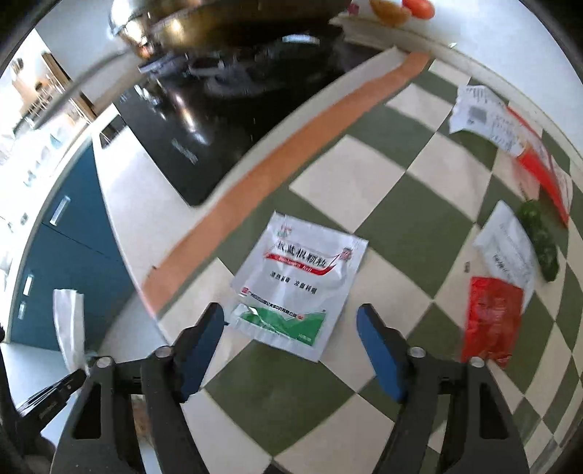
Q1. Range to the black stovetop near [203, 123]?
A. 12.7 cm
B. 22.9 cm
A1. B

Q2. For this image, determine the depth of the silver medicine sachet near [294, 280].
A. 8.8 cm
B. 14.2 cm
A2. B

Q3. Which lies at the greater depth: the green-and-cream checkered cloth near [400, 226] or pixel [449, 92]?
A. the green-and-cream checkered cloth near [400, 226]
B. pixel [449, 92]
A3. B

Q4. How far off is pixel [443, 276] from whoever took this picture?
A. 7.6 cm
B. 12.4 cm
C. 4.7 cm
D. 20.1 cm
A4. B

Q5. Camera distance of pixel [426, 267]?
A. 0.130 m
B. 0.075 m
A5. A

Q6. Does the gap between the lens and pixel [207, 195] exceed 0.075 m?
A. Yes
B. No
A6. A

